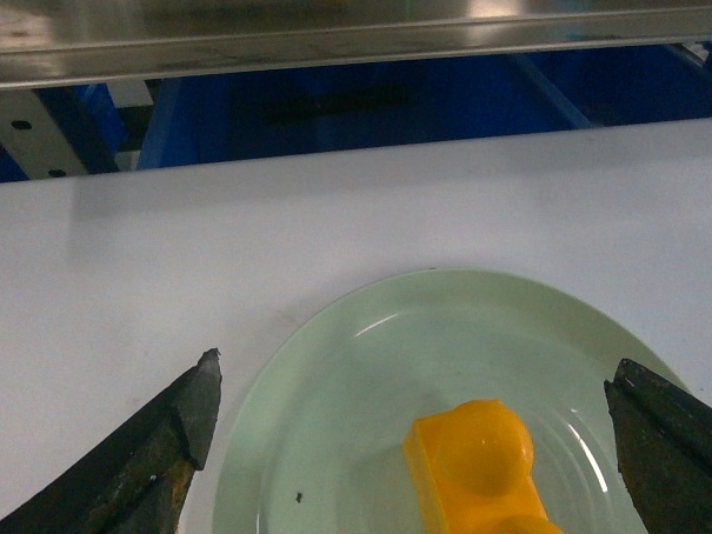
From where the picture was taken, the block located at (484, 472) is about 12.7cm away.
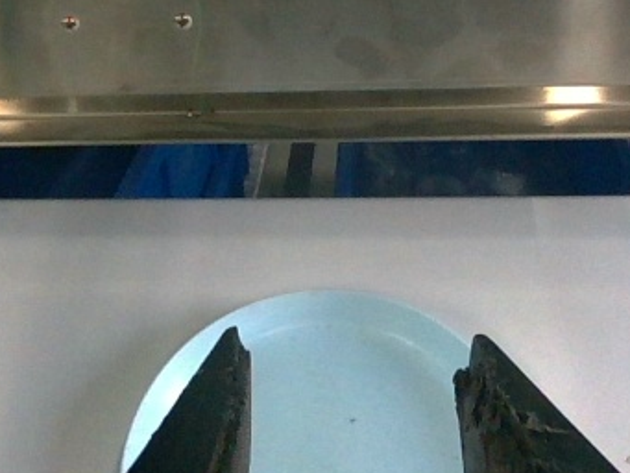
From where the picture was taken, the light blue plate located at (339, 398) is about 38.3cm away.
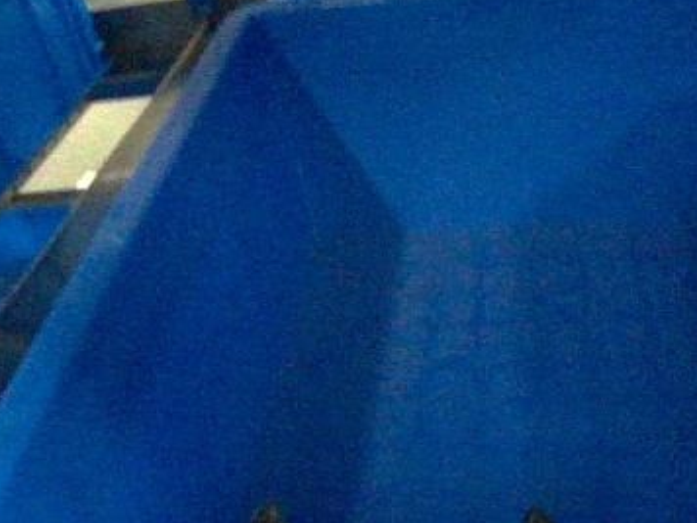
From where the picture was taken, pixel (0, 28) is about 78.4cm away.
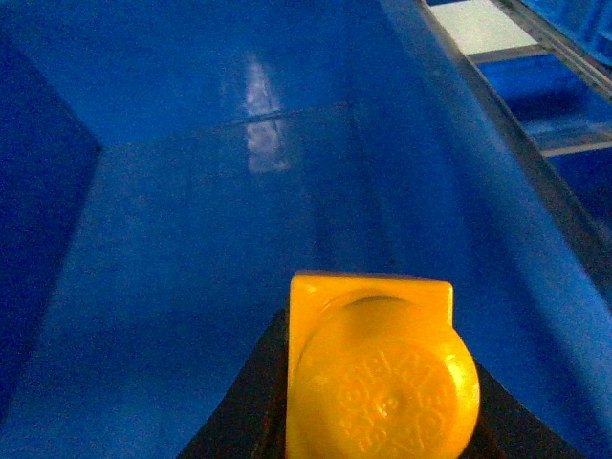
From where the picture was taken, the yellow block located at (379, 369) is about 6.1cm away.
